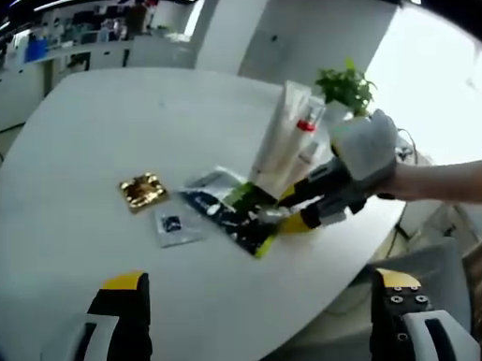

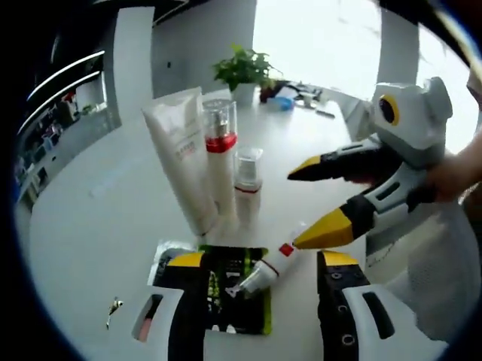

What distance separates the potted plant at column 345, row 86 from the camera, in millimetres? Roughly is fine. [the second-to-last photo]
About 834mm.
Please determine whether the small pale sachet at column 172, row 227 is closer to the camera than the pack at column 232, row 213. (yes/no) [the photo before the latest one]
Yes.
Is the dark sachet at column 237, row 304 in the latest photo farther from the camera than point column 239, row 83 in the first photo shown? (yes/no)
No.
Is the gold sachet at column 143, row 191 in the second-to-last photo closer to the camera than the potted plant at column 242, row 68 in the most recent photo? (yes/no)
Yes.
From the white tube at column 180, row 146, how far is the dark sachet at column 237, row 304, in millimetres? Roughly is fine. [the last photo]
About 173mm.
